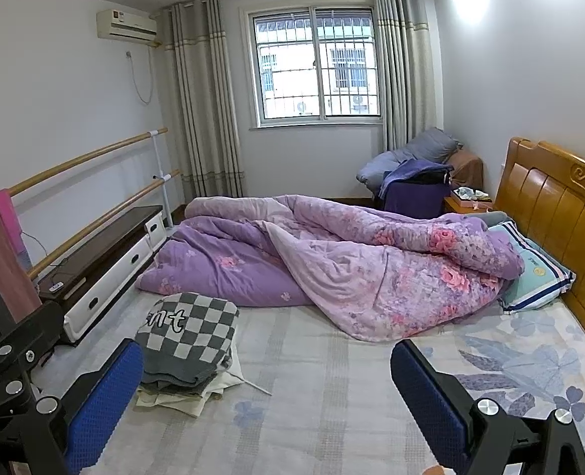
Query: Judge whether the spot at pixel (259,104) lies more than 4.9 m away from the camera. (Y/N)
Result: N.
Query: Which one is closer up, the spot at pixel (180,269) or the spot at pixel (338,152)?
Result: I'd say the spot at pixel (180,269).
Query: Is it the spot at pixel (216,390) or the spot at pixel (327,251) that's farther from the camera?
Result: The spot at pixel (327,251) is farther.
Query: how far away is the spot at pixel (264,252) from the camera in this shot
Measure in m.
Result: Approximately 1.36 m.
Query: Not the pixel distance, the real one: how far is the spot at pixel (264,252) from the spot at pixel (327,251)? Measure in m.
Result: Approximately 0.29 m.
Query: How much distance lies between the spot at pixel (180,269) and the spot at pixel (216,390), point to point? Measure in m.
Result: Straight line: 0.65 m.
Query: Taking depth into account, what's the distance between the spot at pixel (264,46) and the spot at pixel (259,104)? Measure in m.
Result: Estimated: 0.72 m.
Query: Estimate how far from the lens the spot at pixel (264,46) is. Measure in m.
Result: Its depth is about 3.09 m.
